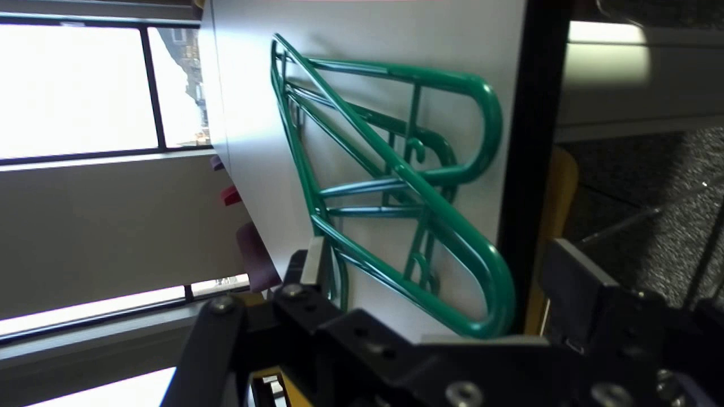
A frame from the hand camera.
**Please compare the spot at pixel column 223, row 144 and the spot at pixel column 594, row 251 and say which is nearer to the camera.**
The spot at pixel column 594, row 251.

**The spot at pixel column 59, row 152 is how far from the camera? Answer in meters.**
Approximately 3.03m.

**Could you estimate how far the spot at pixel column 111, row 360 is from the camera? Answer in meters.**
Approximately 3.27m.

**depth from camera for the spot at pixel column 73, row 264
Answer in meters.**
Approximately 3.04m.

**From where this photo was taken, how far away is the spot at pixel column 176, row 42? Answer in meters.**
Approximately 3.15m.

